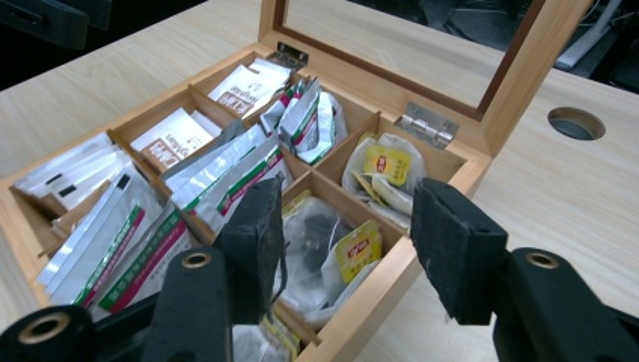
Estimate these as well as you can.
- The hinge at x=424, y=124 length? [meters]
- Approximately 0.037m.
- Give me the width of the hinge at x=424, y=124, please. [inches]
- Approximately 0.8in.
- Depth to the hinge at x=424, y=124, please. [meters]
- Approximately 0.223m.
